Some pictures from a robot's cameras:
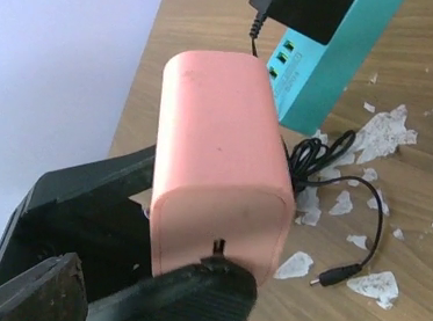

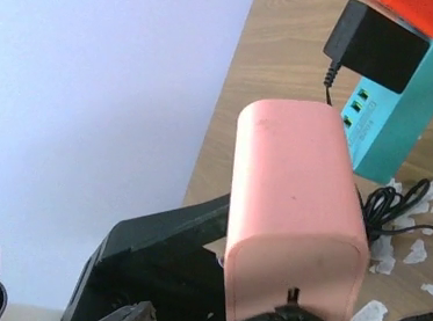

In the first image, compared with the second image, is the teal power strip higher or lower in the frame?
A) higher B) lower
A)
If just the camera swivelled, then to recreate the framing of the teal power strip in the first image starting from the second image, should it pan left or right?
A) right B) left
A)
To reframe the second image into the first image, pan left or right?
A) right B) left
A)
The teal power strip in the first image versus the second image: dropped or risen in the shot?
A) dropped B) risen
B)
